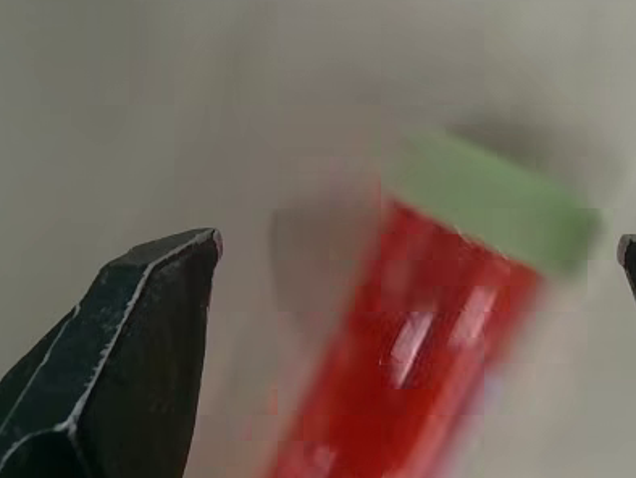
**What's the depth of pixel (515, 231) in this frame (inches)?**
around 4.0 inches

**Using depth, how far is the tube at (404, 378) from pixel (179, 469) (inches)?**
around 1.6 inches

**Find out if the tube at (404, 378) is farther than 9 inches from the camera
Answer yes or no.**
no

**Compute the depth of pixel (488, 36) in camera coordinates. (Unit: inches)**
around 4.5 inches

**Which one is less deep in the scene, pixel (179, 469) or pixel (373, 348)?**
pixel (179, 469)

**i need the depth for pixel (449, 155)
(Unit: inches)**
around 4.2 inches

